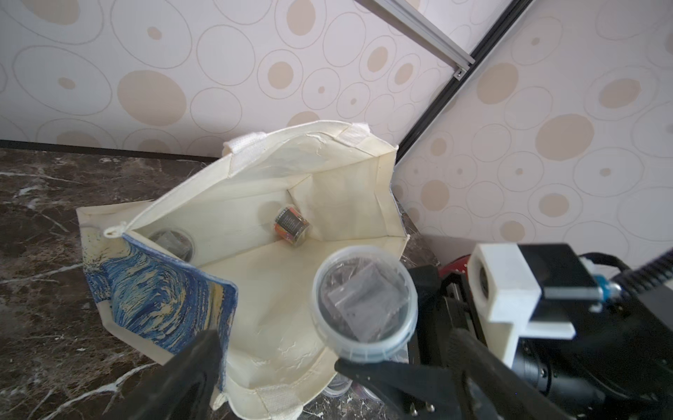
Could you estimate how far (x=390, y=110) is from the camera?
756mm

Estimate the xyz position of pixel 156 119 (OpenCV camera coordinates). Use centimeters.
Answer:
(-35.5, -16.9, 47.1)

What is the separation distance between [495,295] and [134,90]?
583mm

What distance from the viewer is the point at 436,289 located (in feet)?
0.633

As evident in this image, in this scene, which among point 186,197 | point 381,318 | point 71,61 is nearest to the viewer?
point 381,318

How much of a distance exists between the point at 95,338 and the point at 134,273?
96 mm

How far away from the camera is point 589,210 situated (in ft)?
1.822

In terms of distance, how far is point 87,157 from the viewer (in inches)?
16.32

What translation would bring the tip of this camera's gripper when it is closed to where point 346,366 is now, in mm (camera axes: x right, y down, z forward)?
(9, 49, 64)

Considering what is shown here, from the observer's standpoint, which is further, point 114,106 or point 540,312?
point 114,106

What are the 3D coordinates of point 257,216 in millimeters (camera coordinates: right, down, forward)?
(-160, 14, 495)

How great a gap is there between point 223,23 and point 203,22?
32mm

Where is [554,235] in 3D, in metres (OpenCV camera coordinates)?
(0.570, 0.062, 0.604)

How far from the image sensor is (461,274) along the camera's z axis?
206 millimetres

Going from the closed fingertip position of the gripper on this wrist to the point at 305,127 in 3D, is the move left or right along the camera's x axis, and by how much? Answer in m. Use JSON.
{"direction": "left", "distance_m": 0.030}

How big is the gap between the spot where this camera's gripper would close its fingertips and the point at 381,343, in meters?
0.058

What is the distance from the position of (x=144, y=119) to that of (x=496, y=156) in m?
0.884

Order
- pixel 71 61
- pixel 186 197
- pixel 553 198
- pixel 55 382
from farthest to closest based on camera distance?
pixel 553 198 > pixel 71 61 > pixel 55 382 > pixel 186 197

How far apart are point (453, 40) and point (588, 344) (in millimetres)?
726

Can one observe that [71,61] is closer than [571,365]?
No

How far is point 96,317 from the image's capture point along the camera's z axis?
303mm

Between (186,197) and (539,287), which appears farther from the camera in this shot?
(186,197)

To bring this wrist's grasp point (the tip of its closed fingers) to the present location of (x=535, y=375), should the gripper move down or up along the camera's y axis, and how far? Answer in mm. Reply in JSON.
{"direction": "down", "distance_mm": 62}

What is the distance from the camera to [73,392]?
0.847 ft

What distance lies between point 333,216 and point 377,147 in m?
0.177

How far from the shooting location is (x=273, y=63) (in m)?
0.493

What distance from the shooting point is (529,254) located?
124 mm
